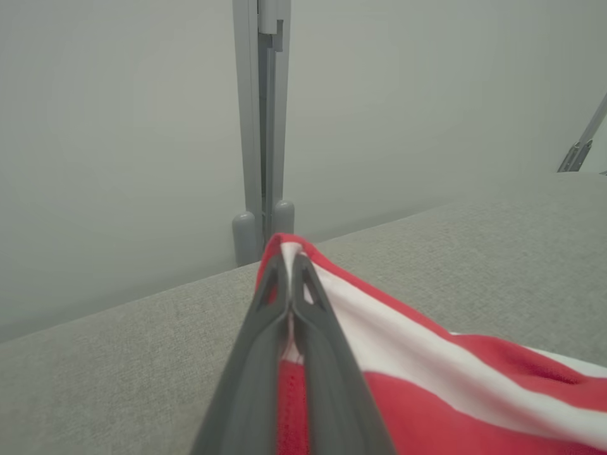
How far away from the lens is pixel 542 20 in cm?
54.9

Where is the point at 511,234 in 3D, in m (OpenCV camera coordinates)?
(0.180, 0.006, 0.270)

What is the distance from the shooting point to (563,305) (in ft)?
0.659

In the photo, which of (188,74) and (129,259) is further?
(129,259)

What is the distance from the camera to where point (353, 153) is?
1.772ft

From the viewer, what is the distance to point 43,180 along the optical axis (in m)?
0.333

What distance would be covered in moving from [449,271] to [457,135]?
1.620ft

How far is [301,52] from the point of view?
40.9cm

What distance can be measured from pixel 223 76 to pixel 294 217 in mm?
264

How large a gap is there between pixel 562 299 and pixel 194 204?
416 mm

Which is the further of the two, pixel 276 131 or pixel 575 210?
pixel 276 131

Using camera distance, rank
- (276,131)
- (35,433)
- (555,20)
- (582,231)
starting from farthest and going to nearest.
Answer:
(555,20), (276,131), (582,231), (35,433)

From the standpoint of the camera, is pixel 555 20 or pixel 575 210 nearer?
pixel 575 210

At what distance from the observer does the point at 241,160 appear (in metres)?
0.450

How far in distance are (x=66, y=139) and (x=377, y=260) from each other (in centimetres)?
34.4

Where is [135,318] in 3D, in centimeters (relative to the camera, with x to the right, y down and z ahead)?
(-9.9, 5.4, 17.8)

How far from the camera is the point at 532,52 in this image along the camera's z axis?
58.3 centimetres

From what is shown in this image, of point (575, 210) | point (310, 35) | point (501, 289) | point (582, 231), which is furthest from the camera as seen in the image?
point (310, 35)

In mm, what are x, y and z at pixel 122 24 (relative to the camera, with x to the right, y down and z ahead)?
(-176, -199, 300)

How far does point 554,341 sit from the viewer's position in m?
0.176

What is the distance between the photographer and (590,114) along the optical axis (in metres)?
0.781

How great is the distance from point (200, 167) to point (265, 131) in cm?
10.6

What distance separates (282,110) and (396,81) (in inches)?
7.56
